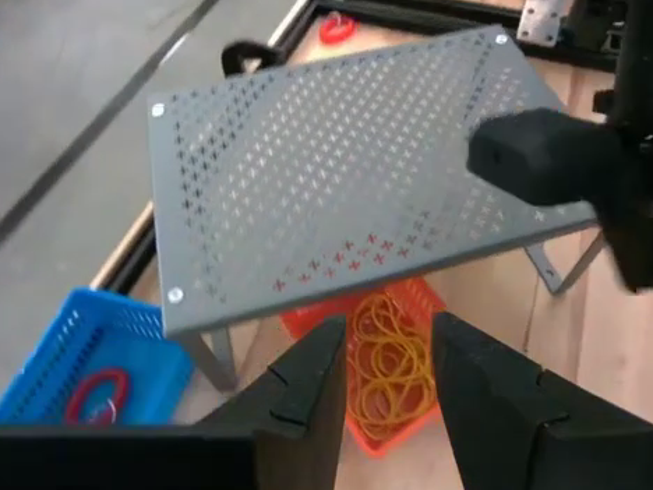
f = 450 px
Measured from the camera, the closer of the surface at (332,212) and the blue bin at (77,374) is the surface at (332,212).
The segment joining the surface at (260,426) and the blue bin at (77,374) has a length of 39.0 centimeters.
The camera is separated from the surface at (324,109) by 34.9 centimeters.
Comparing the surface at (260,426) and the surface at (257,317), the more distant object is the surface at (257,317).
